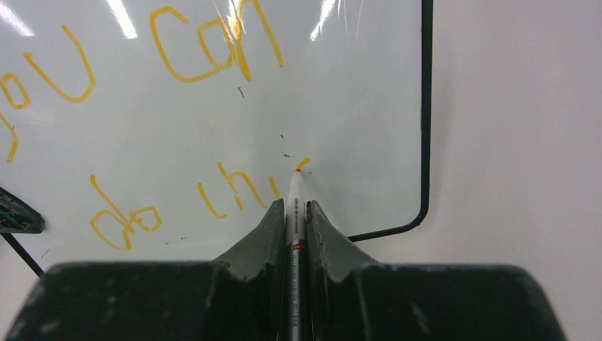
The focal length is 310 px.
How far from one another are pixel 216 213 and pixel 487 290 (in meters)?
0.21

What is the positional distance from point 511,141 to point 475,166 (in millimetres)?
47

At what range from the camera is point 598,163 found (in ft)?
0.92

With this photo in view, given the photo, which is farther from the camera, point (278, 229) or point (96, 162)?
point (96, 162)

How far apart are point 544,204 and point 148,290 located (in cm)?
33.2

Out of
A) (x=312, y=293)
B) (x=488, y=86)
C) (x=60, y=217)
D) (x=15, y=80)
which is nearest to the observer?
(x=312, y=293)

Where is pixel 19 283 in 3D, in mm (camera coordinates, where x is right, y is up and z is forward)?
(-251, -100, 273)

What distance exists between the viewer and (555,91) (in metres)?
0.31

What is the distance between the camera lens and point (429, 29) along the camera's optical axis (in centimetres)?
17.7

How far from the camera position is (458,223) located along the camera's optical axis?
267mm

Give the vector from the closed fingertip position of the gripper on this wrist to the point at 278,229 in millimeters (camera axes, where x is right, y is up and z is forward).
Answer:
(-5, -3, -45)

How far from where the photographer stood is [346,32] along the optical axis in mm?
174

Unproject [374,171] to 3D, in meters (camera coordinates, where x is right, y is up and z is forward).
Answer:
(0.053, 0.000, 0.218)

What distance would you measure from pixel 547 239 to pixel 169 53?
32.0 centimetres

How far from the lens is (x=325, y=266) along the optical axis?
0.07 meters

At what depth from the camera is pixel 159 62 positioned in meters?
0.18

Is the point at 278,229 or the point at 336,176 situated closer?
the point at 278,229

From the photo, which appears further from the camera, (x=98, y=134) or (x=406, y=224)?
(x=406, y=224)

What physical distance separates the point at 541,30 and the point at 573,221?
0.590ft

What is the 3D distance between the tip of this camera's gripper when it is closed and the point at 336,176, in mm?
75

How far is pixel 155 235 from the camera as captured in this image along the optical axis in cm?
23.5

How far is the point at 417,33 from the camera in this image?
0.18 m

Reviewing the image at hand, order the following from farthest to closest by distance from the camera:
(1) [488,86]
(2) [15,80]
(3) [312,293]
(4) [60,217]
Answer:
1. (1) [488,86]
2. (4) [60,217]
3. (2) [15,80]
4. (3) [312,293]

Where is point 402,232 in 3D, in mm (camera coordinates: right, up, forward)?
(83, -49, 247)

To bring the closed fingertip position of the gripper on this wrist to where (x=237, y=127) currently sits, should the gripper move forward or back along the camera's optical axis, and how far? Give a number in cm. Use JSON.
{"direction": "forward", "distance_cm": 4.7}

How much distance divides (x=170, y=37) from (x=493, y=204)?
285 millimetres

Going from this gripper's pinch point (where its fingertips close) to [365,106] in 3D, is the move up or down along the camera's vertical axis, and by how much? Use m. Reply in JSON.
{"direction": "up", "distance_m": 0.058}
